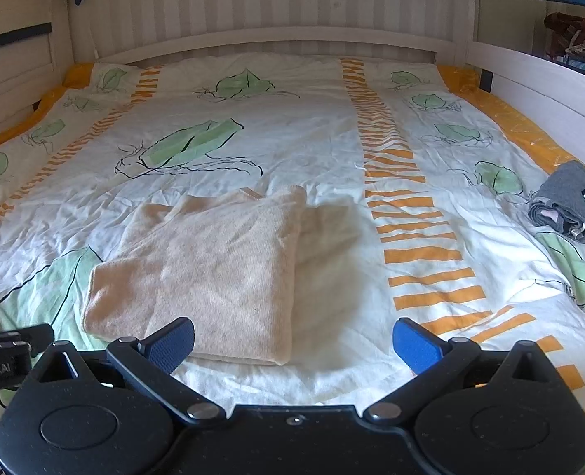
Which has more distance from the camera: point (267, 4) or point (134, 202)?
point (267, 4)
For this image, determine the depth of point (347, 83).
1.007 m
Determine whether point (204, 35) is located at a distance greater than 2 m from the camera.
no
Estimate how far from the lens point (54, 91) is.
0.902 m
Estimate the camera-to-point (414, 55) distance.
1.115 m
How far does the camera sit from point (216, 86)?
1.030 m
